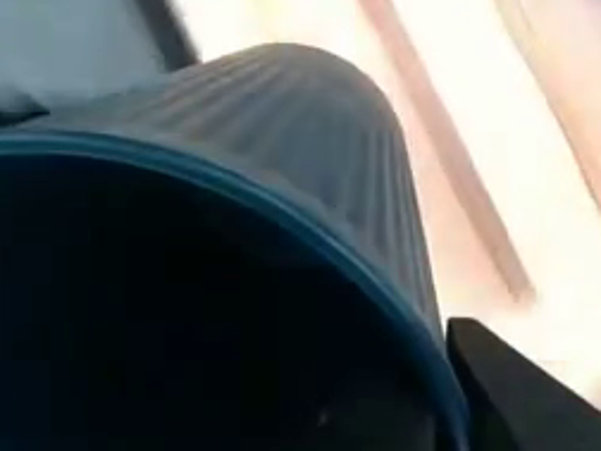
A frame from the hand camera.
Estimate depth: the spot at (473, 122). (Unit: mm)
284mm
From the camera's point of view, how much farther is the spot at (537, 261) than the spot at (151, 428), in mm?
132mm
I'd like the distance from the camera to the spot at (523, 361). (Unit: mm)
88mm
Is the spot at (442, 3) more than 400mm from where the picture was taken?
nope
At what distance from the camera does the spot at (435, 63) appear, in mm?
287mm
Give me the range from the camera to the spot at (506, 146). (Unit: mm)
279mm
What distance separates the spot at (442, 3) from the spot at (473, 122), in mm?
45mm
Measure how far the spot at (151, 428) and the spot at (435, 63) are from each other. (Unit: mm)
187mm
